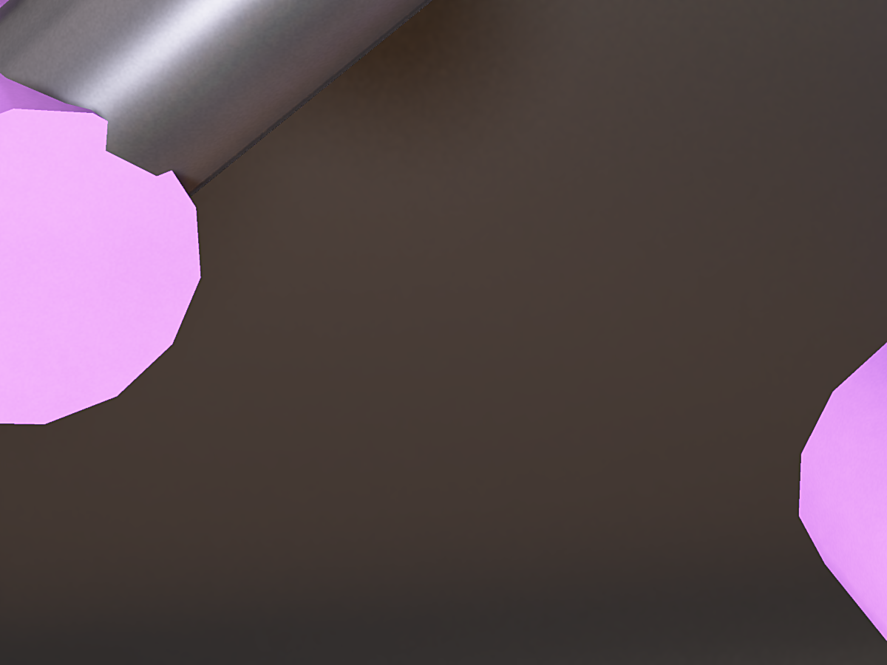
1. Is the surface at [672, 533] farther from the camera than the surface at [8, 317], or is it the other way around?
surface at [672, 533]
2. Is the surface at [208, 154] farther from the camera than the surface at [303, 108], or is it the other way around?
surface at [303, 108]
3. Is the surface at [705, 566] farther from the camera than the surface at [881, 623], or is it the other way around?
surface at [705, 566]
